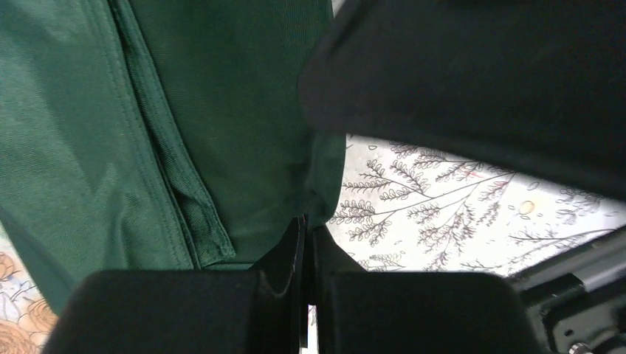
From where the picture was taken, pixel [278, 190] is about 16.5 cm away.
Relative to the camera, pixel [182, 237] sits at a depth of 16.3 cm.
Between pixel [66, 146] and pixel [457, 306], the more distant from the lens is pixel [66, 146].
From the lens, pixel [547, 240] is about 19.5 cm away.
